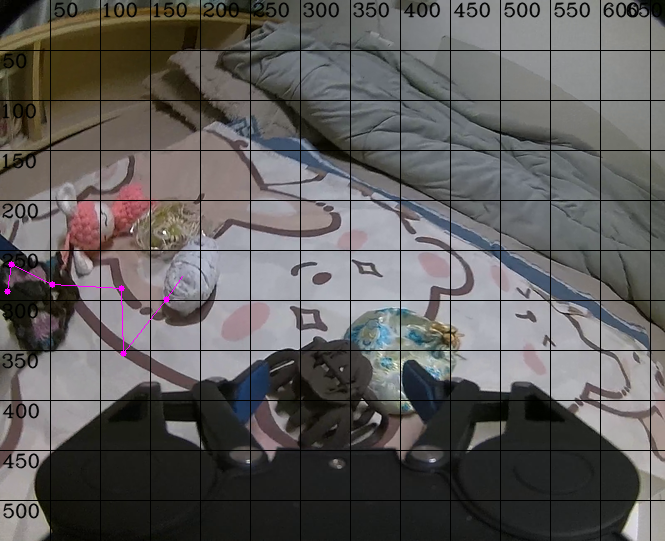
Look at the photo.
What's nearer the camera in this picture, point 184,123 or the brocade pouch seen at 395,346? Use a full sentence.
Between point 184,123 and the brocade pouch seen at 395,346, the one that comes first in depth is the brocade pouch seen at 395,346.

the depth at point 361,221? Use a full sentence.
Measured from the camera, point 361,221 is 40.1 cm away.

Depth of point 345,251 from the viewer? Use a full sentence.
In camera coordinates, point 345,251 has a depth of 35.4 cm.

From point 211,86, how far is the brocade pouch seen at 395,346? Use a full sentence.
The actual distance between point 211,86 and the brocade pouch seen at 395,346 is close to 66.8 cm.

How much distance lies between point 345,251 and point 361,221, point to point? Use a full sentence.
Taking depth into account, point 345,251 and point 361,221 are 7.0 cm apart.

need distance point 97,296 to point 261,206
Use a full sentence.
The distance separating point 97,296 and point 261,206 is roughly 23.7 cm.

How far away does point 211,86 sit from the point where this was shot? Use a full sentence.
Point 211,86 has a depth from the camera of 53.9 cm.

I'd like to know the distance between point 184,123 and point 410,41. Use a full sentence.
Point 410,41 lies at a distance from point 184,123 of about 84.7 cm.

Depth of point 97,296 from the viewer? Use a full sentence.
The picture puts point 97,296 at a depth of 22.9 cm.

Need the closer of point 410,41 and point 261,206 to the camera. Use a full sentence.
From the camera's viewpoint, the closer of point 410,41 and point 261,206 is point 261,206.

